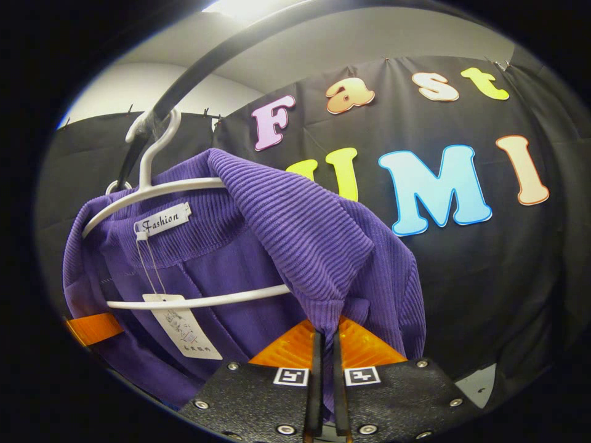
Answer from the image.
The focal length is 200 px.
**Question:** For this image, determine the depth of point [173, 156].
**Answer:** 41.1 in

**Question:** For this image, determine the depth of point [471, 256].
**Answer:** 16.6 in

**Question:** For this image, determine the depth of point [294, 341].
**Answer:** 3.8 in

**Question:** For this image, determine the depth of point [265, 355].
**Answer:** 3.1 in

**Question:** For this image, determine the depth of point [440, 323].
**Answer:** 17.7 in

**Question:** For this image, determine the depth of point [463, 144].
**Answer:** 17.1 in

